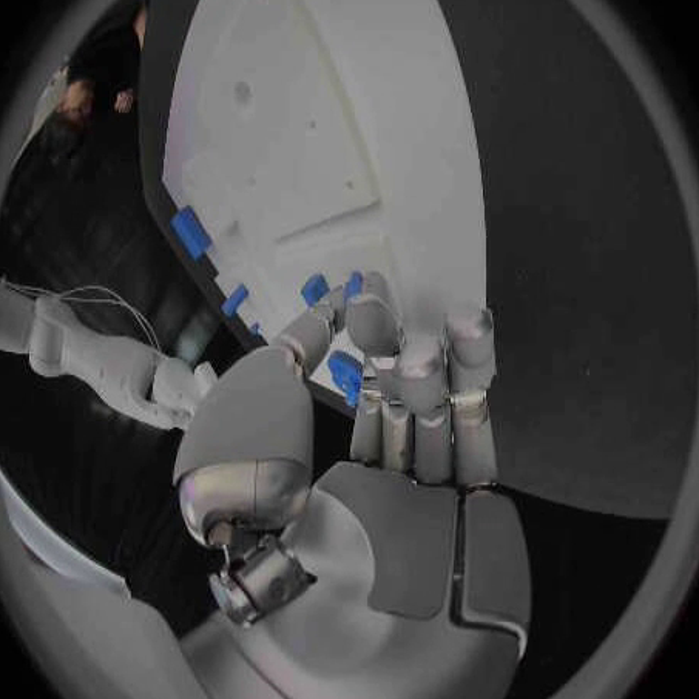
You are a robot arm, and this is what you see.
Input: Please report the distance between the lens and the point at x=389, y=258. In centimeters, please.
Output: About 11.4 cm
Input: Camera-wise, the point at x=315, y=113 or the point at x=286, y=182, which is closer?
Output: The point at x=315, y=113
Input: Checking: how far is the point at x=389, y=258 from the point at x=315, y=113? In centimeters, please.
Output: About 7.4 cm
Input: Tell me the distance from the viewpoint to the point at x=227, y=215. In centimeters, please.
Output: About 17.4 cm
